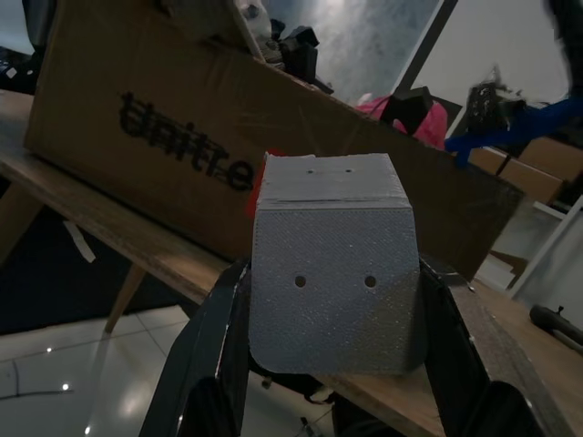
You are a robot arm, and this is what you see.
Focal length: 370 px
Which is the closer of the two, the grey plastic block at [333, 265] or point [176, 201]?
It looks like the grey plastic block at [333, 265] is nearer.
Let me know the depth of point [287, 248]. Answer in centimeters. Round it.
10cm or so.
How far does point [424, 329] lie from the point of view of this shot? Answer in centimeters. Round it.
Close to 9cm.
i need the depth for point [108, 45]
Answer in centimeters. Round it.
Looks like 36cm.
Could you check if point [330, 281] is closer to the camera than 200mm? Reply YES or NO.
YES
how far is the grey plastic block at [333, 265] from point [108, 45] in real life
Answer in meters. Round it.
Just about 0.38m.
